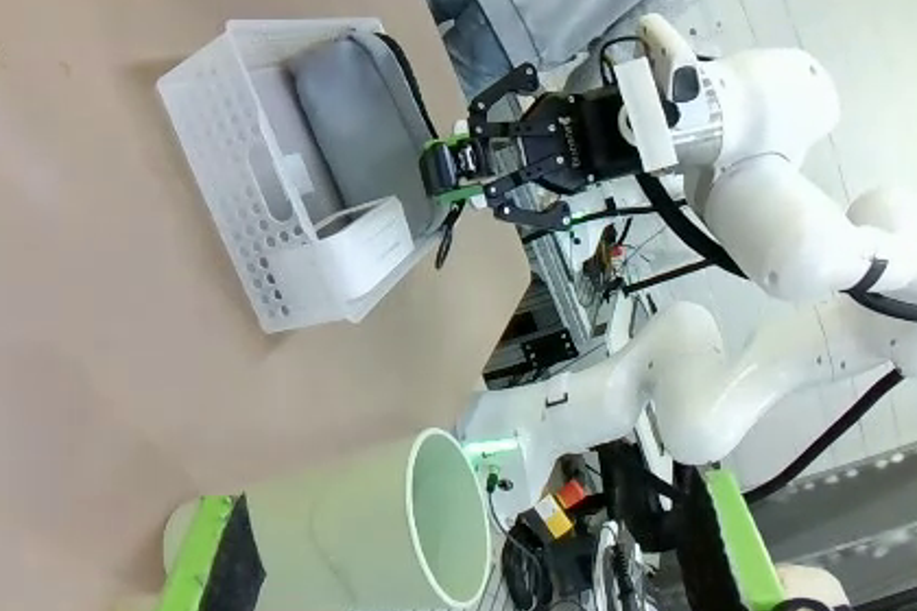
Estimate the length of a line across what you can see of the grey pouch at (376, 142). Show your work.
Actual span ≈ 19.0 cm
Edge pixels: (336, 41), (416, 239)
Apparent span = sqrt((416 - 336)^2 + (239 - 41)^2) = 214 px
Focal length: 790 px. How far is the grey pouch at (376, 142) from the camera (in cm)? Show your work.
Depth = focal length * actual span / apparent span = 790 * 19.0 / 214 = 70.1 cm
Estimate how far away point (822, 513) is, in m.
3.682
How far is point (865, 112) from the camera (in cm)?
311.6
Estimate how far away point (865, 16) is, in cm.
296.8
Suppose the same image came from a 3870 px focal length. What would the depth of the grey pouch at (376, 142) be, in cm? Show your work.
Depth = focal length * actual span / apparent span = 3870 * 19.0 / 214 = 343.6 cm
